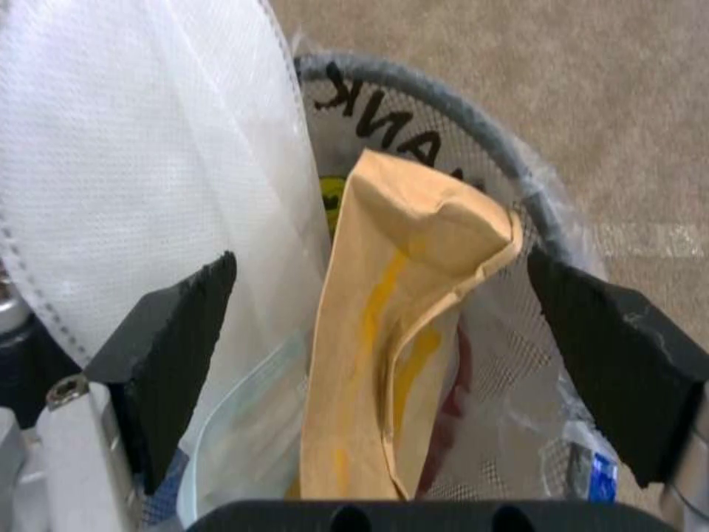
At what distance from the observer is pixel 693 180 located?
55.6 cm

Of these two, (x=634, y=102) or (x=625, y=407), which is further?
(x=634, y=102)

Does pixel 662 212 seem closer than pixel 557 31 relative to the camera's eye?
Yes

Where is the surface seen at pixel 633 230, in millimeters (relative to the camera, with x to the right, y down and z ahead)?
(410, -39, 532)

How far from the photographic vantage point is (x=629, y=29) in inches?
25.13

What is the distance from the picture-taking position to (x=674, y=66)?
24.27 inches

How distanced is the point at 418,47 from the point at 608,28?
34.4cm

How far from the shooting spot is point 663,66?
0.62 metres

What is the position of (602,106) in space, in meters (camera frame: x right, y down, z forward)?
(0.406, -0.197, 0.593)

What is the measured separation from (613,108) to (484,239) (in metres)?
0.59

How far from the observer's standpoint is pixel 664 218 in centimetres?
53.8

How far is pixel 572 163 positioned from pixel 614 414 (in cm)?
56.5

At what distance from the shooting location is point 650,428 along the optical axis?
7.9 centimetres

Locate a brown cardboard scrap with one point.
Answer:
(392, 324)

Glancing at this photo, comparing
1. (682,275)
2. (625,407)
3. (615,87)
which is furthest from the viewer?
(615,87)

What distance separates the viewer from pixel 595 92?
600 millimetres

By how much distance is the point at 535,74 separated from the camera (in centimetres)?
60.9

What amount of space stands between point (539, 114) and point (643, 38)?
23.9cm
